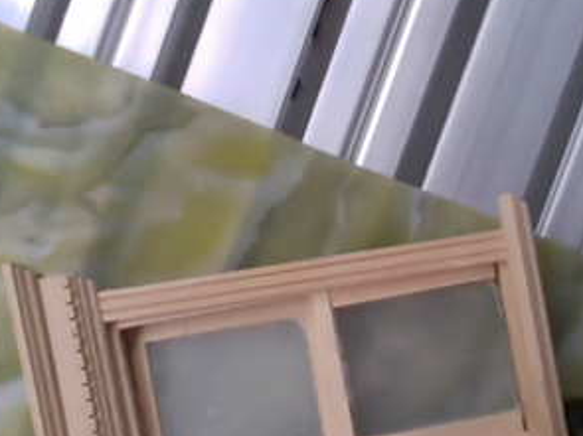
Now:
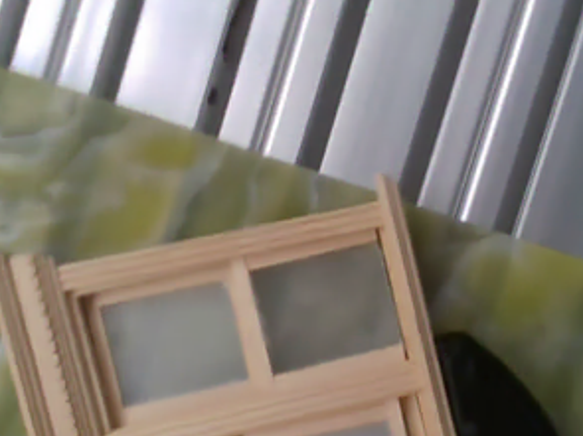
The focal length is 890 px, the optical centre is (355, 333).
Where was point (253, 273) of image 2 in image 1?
[338, 311]
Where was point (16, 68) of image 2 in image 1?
[64, 42]
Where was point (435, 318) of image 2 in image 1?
[562, 378]
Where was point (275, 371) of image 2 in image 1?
[359, 435]
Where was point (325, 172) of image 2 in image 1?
[429, 190]
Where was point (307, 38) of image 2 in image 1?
[416, 25]
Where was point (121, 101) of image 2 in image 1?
[188, 90]
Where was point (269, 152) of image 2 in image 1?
[363, 162]
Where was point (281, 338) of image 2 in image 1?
[366, 393]
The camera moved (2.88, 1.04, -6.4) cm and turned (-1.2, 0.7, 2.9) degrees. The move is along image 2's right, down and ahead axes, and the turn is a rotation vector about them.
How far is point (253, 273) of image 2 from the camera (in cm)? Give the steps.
In image 1: (338, 311)
Lens distortion: small
Corrected for the turn = (338, 311) rotated by (1.2, -0.7, -2.9) degrees = (326, 293)
Disparity in x = 326 - 253 = 73 px
Pixels from centre = 326 - 355 = -29 px
Depth = (focal length * move right - pixels from centre * move ahead) / disparity = (890 * 2.88 - (-29) * (-6.4)) / 73 = (2563.2 - 185.6) / 73 = 2377.6 / 73 = 32.6 cm
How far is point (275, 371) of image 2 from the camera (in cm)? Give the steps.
In image 1: (359, 435)
Lens distortion: small
Corrected for the turn = (359, 435) rotated by (1.2, -0.7, -2.9) degrees = (353, 416)
Disparity in x = 353 - 275 = 78 px
Pixels from centre = 353 - 355 = -2 px
Depth = (focal length * move right - pixels from centre * move ahead) / disparity = (890 * 2.88 - (-2) * (-6.4)) / 78 = (2563.2 - 12.8) / 78 = 2550.4 / 78 = 32.7 cm
